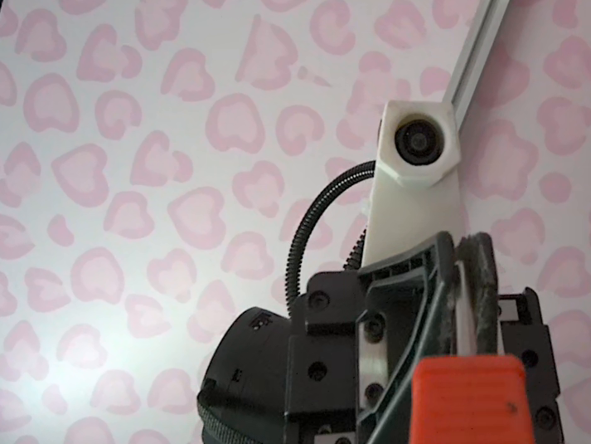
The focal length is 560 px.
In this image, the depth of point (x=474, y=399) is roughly 0.093 m.
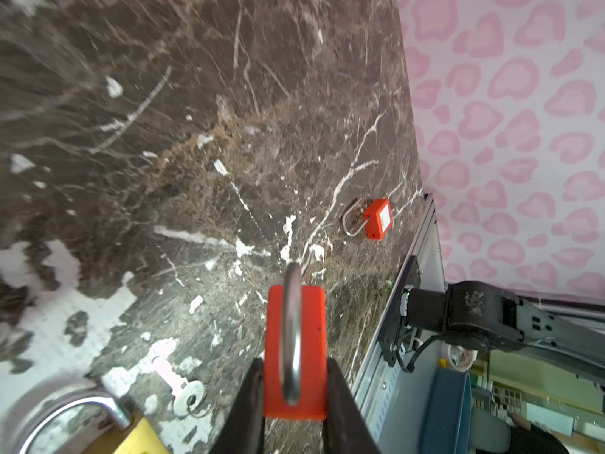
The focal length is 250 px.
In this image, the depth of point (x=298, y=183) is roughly 0.241 m.
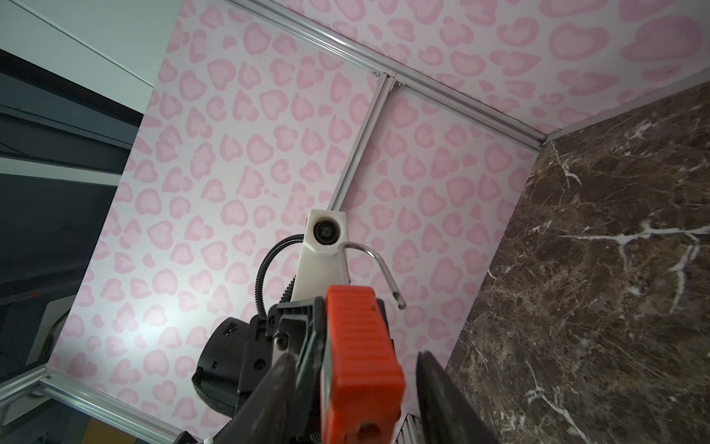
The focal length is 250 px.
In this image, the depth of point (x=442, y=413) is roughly 0.064 m.
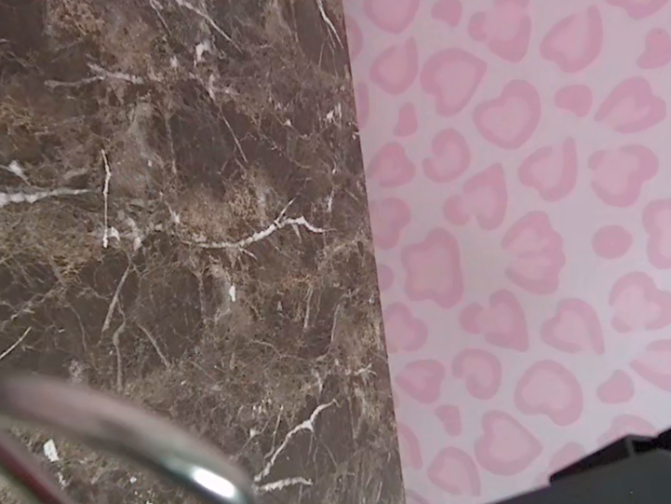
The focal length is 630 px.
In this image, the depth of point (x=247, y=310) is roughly 0.482 m.
